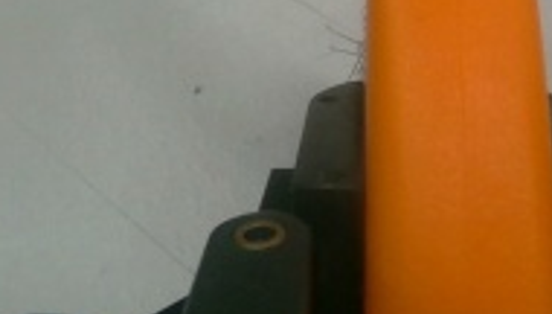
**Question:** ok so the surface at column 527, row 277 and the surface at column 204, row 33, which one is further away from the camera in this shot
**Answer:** Of the surface at column 527, row 277 and the surface at column 204, row 33, the one sitting further away is the surface at column 204, row 33.

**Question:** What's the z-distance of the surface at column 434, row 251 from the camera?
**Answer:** The camera is separated from the surface at column 434, row 251 by 2.7 inches.

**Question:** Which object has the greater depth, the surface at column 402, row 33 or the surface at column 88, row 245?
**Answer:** In this photo, of the surface at column 402, row 33 and the surface at column 88, row 245, the more distant one is the surface at column 88, row 245.

